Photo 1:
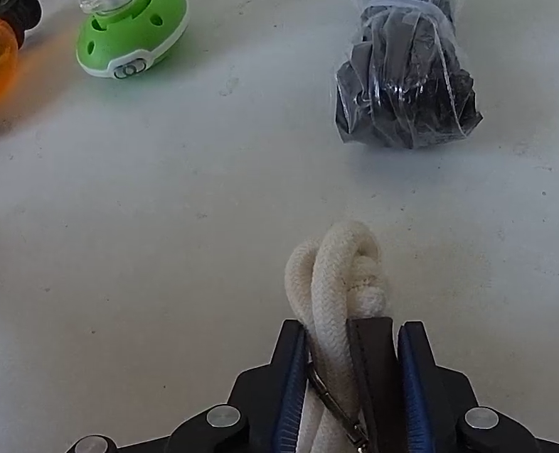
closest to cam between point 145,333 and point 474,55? point 145,333
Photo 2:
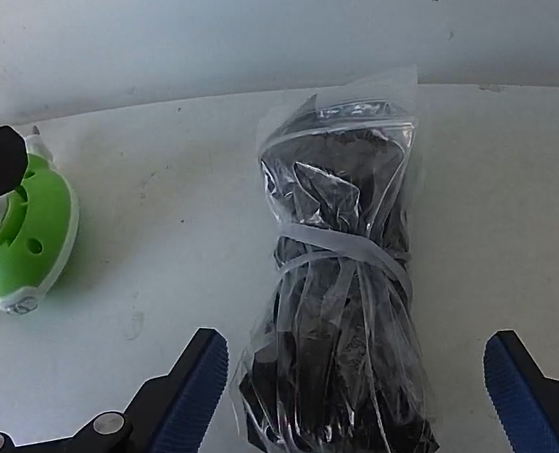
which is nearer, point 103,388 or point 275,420 point 275,420
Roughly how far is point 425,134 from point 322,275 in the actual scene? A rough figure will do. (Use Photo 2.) approx. 4 inches
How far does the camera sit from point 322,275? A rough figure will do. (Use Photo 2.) approx. 4 inches
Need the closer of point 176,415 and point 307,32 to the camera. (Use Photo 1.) point 176,415
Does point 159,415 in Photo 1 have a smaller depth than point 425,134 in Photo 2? yes
